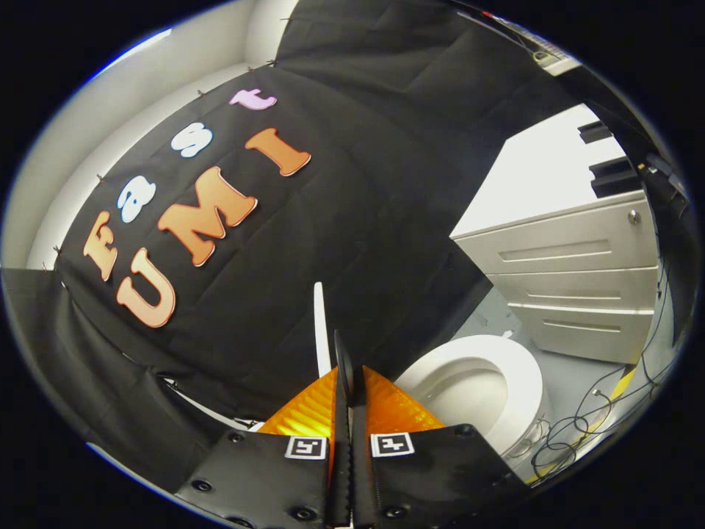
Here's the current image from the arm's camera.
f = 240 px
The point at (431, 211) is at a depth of 43.9 inches.
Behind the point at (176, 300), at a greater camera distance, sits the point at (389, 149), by 9.4 inches.
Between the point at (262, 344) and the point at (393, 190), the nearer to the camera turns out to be the point at (262, 344).
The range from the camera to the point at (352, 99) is 40.6 inches.
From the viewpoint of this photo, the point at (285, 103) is 37.6 inches away.
